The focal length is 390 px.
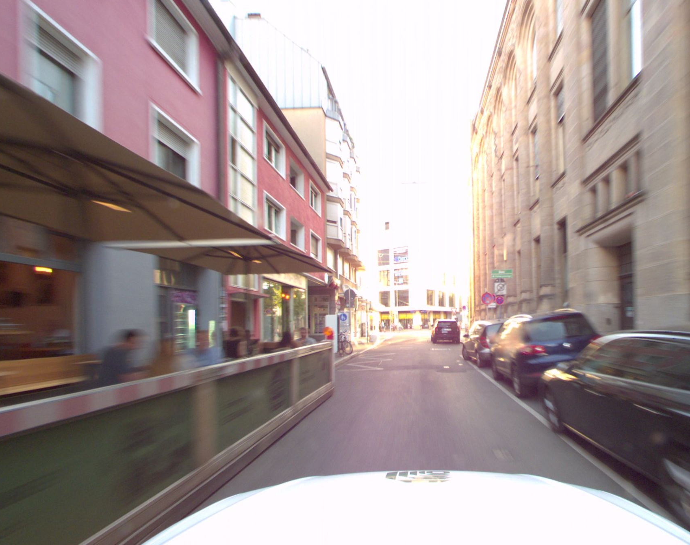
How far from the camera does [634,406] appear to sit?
281cm

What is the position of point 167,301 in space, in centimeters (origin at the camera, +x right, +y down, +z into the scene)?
(-442, 81, 1098)

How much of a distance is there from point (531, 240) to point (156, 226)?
59.5 ft

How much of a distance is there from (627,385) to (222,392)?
389 centimetres

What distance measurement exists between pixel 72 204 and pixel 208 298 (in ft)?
23.8

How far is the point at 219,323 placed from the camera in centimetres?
1244

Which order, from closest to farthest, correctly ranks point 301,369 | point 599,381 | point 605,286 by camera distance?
point 599,381 < point 301,369 < point 605,286

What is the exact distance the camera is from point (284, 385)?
19.2ft

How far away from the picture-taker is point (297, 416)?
6119 millimetres

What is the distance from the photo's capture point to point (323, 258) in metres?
25.5

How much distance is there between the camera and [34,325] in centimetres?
966

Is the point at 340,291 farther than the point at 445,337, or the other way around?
the point at 340,291

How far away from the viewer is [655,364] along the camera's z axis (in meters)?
2.85

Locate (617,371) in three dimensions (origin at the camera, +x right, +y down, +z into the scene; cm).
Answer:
(260, 92, 331)

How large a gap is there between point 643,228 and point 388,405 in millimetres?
7089

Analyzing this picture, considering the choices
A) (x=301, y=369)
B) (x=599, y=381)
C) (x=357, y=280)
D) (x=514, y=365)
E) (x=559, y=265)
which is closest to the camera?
(x=599, y=381)

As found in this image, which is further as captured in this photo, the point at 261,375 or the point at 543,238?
the point at 543,238

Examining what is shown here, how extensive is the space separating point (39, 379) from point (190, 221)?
423 cm

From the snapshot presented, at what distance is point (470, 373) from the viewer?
11.1m

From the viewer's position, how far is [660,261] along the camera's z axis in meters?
7.54

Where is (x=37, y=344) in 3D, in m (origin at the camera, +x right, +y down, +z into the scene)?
(-5.97, 1.48, 8.85)

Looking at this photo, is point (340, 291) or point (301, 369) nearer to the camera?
point (301, 369)

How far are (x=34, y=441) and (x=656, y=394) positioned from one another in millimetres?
3961
